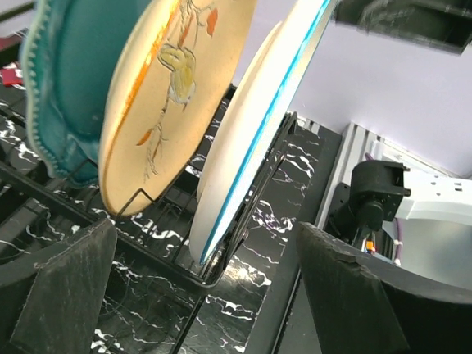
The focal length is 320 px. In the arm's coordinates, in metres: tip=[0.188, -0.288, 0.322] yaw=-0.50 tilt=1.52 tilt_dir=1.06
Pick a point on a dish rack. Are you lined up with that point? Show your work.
Dish rack: at (178, 279)
Where the gripper would land if lowered vertically: (197, 252)
Gap right in the image ≈ -0.005 m
Gap up in the image ≈ 0.002 m
Image right, in the arm's axes = (cos(yaw), sin(yaw)) = (cos(-0.50), sin(-0.50)) = (0.878, -0.479)
Image up, in the arm's axes = (-sin(yaw), cos(yaw)) = (0.479, 0.878)
Move = gap right × image right + gap up × image up = -0.005 × (0.878, -0.479) + 0.002 × (0.479, 0.878) = (-0.003, 0.004) m
Goal = tip + move = (0.188, -0.288) + (-0.003, 0.004) = (0.185, -0.284) m
Distance to move = √((-0.003)² + 0.004²) = 0.005 m
Lined up (within 0.02 m)? 0.005 < 0.02, so yes
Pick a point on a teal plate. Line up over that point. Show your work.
Teal plate: at (81, 27)
Where the gripper would land if lowered vertically: (197, 252)
Gap right in the image ≈ -0.082 m
Gap up in the image ≈ 0.111 m
Image right, in the arm's axes = (cos(yaw), sin(yaw)) = (cos(-0.50), sin(-0.50)) = (0.878, -0.479)
Image up, in the arm's axes = (-sin(yaw), cos(yaw)) = (0.479, 0.878)
Move = gap right × image right + gap up × image up = -0.082 × (0.878, -0.479) + 0.111 × (0.479, 0.878) = (-0.019, 0.137) m
Goal = tip + move = (0.188, -0.288) + (-0.019, 0.137) = (0.169, -0.151) m
Distance to move = √((-0.019)² + 0.137²) = 0.138 m
Lined up to begin with (within 0.02 m)? 0.138 ≥ 0.02, so no
